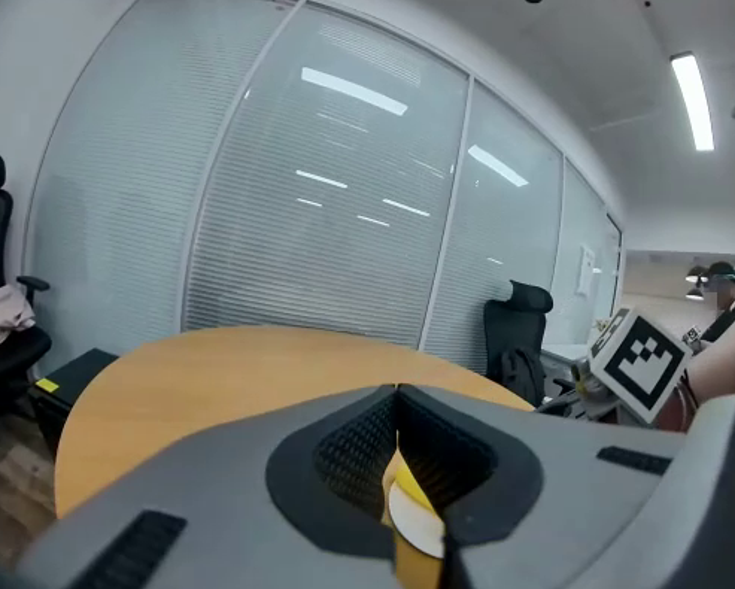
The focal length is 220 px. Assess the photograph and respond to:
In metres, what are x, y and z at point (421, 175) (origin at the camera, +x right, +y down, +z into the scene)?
(0.244, -0.565, 0.954)

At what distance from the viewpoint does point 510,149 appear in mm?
1070

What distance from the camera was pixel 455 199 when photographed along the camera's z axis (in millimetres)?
1011

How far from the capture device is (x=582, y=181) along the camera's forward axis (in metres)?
1.352

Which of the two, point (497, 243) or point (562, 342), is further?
point (562, 342)

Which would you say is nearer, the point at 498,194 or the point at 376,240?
the point at 376,240

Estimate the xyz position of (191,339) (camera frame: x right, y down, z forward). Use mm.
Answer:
(-502, 132, 568)

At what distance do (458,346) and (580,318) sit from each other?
60.80 inches

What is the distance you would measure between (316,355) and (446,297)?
69.9cm

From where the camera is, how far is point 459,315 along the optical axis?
1120 mm

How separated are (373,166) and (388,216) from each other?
0.236 m

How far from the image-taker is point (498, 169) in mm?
1063

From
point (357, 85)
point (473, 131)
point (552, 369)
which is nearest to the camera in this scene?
point (357, 85)

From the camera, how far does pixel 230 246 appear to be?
0.804m

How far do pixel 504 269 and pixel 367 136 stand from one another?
103.4 centimetres

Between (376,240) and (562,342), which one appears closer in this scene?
(376,240)

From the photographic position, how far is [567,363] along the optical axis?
1.058 m

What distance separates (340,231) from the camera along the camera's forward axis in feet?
2.978

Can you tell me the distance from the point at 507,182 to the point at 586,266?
131.7 centimetres

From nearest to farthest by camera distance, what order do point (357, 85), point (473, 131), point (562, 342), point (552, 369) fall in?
1. point (357, 85)
2. point (473, 131)
3. point (552, 369)
4. point (562, 342)

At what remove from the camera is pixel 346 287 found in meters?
0.952

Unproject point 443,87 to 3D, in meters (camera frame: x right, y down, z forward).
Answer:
(0.387, -1.144, 0.903)

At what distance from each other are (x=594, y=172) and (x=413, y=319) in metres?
2.515
